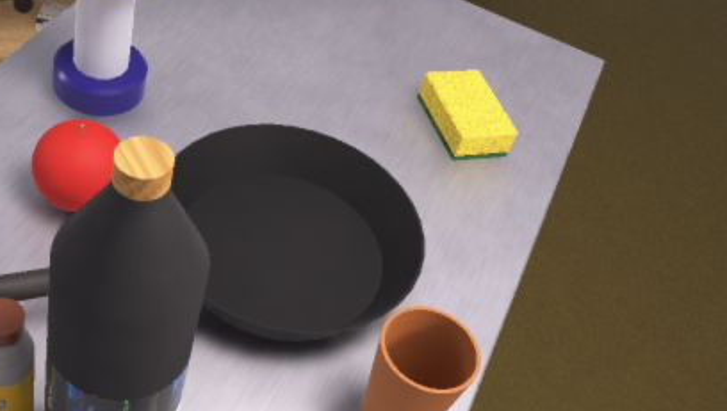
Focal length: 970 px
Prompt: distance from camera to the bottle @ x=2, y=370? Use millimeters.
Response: 616 mm from the camera.

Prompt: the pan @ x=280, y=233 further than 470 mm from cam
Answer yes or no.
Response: yes

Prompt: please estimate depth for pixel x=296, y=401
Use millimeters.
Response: The depth is 765 mm.

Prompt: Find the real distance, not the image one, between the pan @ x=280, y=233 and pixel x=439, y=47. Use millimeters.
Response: approx 378 mm

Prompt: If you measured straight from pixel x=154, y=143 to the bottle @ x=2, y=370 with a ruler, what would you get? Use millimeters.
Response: Straight line: 235 mm.

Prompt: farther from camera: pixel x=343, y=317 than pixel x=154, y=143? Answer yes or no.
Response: yes

